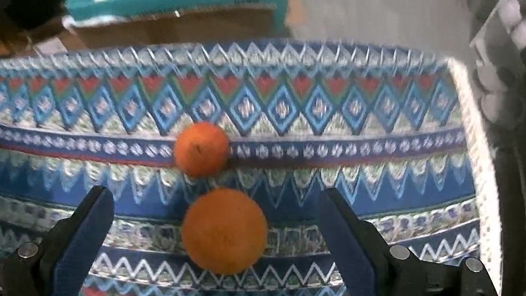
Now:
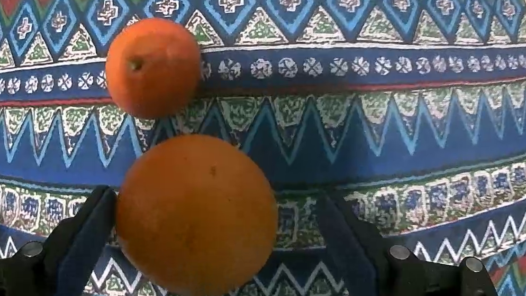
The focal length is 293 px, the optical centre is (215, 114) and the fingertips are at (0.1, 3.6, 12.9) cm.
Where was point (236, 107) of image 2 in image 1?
[246, 174]
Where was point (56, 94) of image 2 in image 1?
[130, 157]
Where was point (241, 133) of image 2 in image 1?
[248, 189]
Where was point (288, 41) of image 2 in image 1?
[279, 136]
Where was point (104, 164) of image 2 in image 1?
[164, 203]
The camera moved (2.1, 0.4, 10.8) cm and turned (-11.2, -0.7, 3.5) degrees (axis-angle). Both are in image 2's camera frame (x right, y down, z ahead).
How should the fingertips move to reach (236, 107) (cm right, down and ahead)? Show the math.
In image 1: (246, 174)
Lens distortion: small
Corrected for the turn = (246, 174) rotated by (11.2, 0.7, -3.5) degrees = (251, 114)
Parallax in x = 251 − 236 = 15 px
Pixels from centre = 251 − 215 = 36 px
Depth = (focal length × move right − pixels from centre × move ahead) / parallax = (293 × 2.1 − 36 × 10.8) / 15 = (615.3 − 388.8) / 15 = 226.5 / 15 = 15.1 cm
Right of the camera = (x − centre x) × depth / focal length = (236 − 215) × 15.1 / 293 = 1.1 cm
Down from the camera = (y − centre y) × depth / focal length = (107 − 114) × 15.1 / 293 = -0.4 cm
From the fingertips = (right, down, depth) − fingertips = (1.1, -0.4, 15.1) − (0.1, 3.6, 12.9) = (1.0, -4.0, 2.2) cm
Between the fingers? no
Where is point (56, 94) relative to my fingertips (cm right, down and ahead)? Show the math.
In image 1: (130, 157)
Lens distortion: too large to triangulate
Estimated depth ≈ 15.9 cm
Right of the camera ≈ -9.6 cm
Down from the camera ≈ -1.2 cm
From the fingertips = (right, down, depth) − fingertips = (-9.6, -1.2, 15.9) − (0.1, 3.6, 12.9) = (-9.7, -4.8, 3.0) cm
Between the fingers? no
